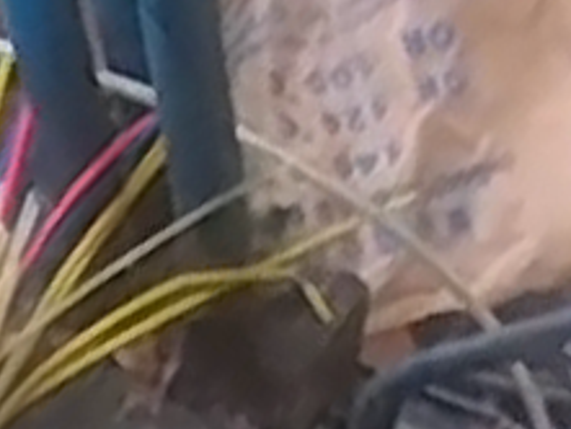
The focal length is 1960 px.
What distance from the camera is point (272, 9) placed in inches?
43.56

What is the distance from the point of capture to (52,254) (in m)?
0.719

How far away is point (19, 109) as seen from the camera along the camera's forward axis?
2.281 feet

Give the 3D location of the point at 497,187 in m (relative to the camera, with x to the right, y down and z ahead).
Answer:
(0.116, -0.015, 1.068)

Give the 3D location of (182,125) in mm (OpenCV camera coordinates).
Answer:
(-35, -30, 666)

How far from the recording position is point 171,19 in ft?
2.099

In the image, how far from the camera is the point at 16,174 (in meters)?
0.694

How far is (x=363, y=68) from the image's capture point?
42.88 inches

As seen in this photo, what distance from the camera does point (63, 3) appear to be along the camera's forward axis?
66.6 cm

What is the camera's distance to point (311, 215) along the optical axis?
106.1 cm

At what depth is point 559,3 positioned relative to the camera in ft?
3.599

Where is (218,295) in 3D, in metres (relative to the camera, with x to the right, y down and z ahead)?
(-0.024, 0.029, 0.698)
